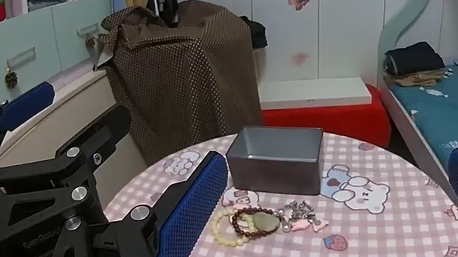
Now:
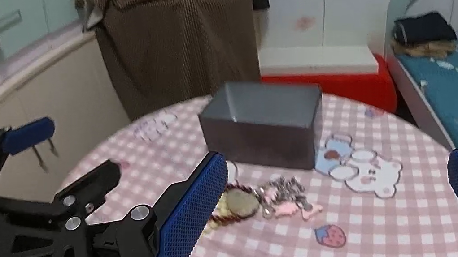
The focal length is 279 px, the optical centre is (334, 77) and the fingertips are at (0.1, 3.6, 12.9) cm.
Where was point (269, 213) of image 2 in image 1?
[288, 228]
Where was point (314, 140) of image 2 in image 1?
[319, 172]
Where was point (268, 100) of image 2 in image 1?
[280, 140]
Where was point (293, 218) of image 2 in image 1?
[306, 231]
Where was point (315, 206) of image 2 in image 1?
[323, 221]
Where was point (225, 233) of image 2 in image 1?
[255, 245]
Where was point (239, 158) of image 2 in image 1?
[259, 188]
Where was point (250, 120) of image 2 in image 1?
[267, 157]
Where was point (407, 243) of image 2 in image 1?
[394, 245]
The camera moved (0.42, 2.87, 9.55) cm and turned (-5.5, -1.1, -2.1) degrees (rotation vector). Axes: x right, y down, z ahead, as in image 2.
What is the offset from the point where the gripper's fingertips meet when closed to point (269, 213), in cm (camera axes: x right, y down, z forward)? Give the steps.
Same point in image 1: (288, 228)
Lens distortion: too large to triangulate
Depth ≈ 26.6 cm
Right of the camera ≈ -6.9 cm
Down from the camera ≈ 14.5 cm
Offset = (right, down, depth) − fingertips = (-6.9, 14.5, 26.6) − (0.1, 3.6, 12.9) = (-7.0, 10.9, 13.7) cm
Between the fingers? no
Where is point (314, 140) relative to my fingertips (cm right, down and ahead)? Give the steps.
Same point in image 1: (319, 172)
Lens distortion: small
Without the rotation = (319, 172) rotated by (5.5, 1.1, 2.1) degrees = (322, 142)
Disparity in x = 322 − 314 = 8 px, too small to triangulate
Depth ≈ 32.4 cm
Right of the camera ≈ -2.3 cm
Down from the camera ≈ 7.5 cm
Offset = (right, down, depth) − fingertips = (-2.3, 7.5, 32.4) − (0.1, 3.6, 12.9) = (-2.4, 3.9, 19.5) cm
Between the fingers? no
